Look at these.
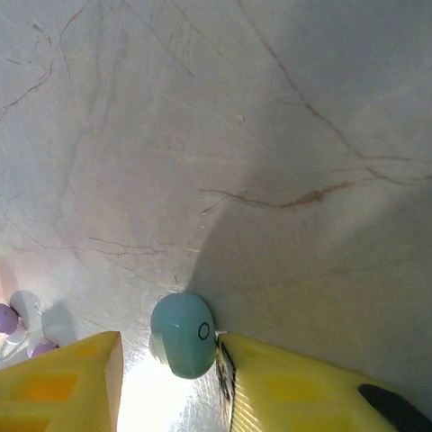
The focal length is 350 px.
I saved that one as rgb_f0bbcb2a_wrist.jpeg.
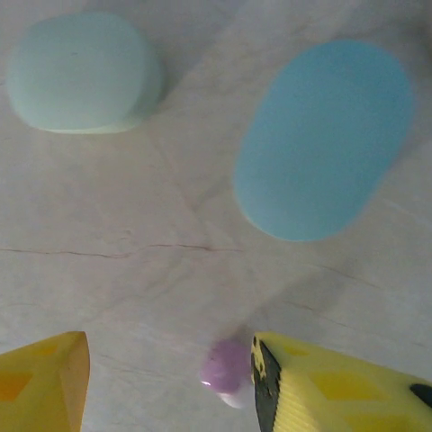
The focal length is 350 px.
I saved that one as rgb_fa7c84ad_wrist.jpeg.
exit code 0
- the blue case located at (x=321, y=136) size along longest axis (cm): 5.9
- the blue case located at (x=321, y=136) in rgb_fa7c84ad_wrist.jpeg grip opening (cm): 3.9
